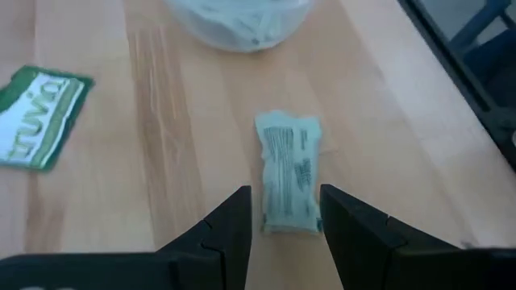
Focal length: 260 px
**Question:** Needed: the hand-frame displacement taking the fingertips to the Truvia packet near column 40, row 121. Tell me briefly.
**Answer:** It's 11.2 cm left, 2.6 cm up and 2.0 cm forward.

